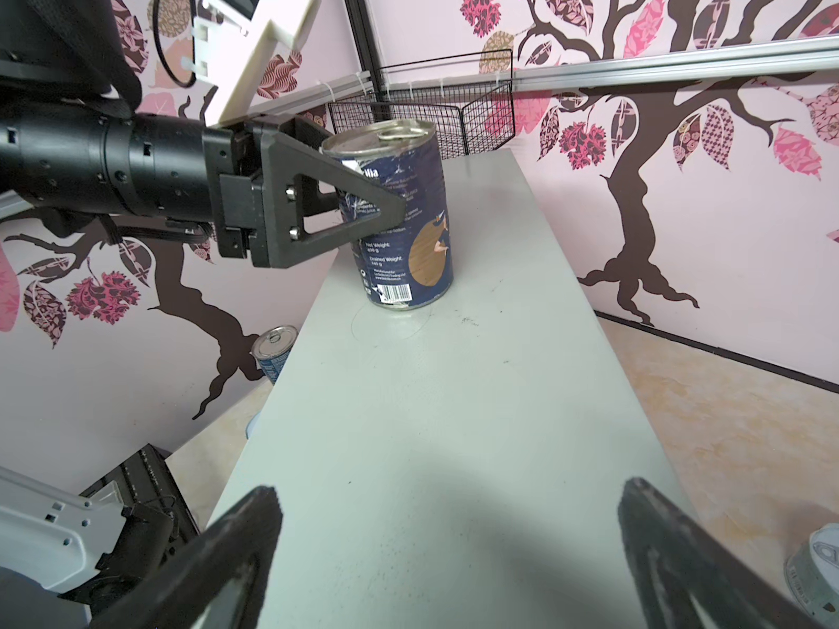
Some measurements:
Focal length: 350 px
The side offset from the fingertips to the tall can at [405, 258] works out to 0.027 meters left.
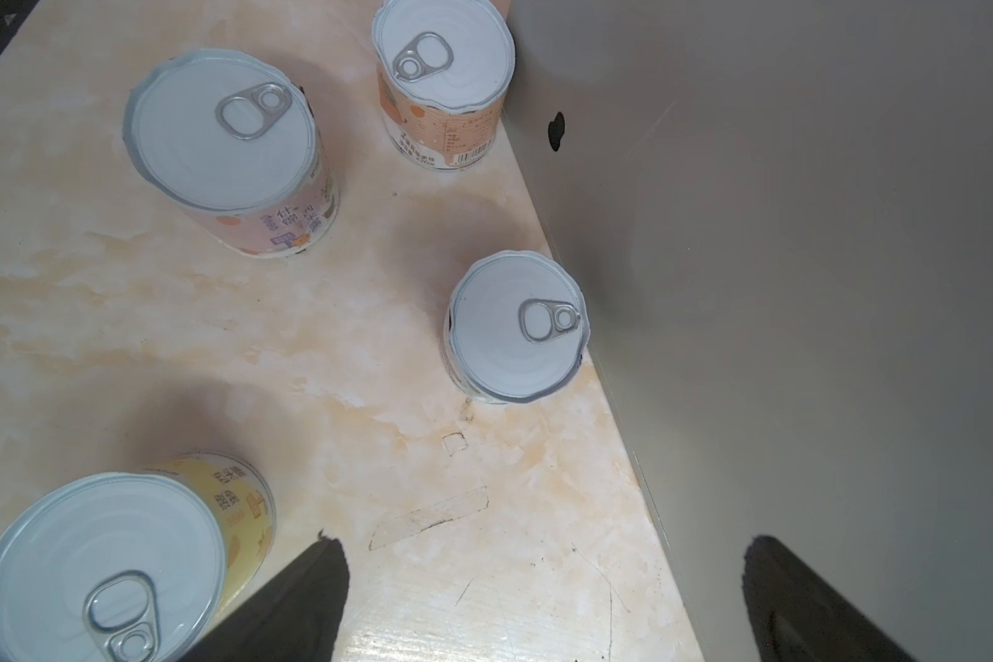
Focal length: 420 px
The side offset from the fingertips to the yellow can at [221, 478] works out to 0.143 meters left.
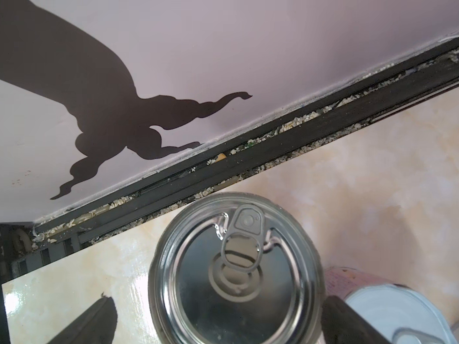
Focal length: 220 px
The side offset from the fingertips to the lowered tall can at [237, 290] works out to 0.012 meters right.
